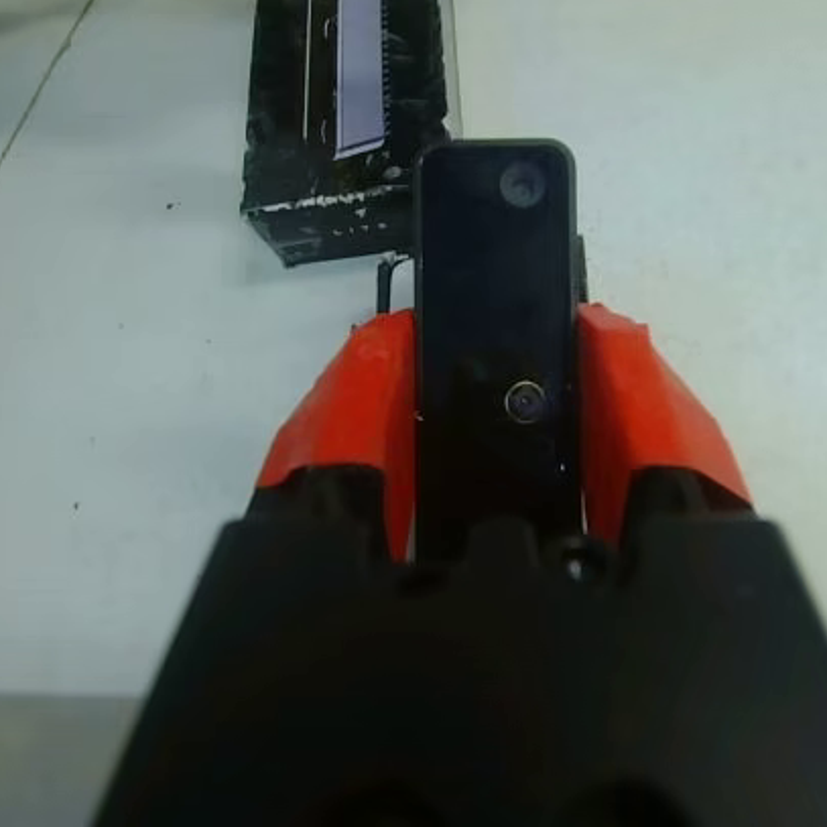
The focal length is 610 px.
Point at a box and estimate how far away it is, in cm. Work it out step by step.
Pixel: (354, 39)
Endpoints: (252, 74), (454, 74)
Apparent size = 454 − 252 = 202 px
True size ≈ 5.3 cm
Depth = focal length × true size / apparent size = 610 × 5.3 / 202 = 16.0 cm
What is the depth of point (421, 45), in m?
0.15
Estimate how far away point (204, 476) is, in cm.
15.1
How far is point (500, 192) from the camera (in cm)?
11.2
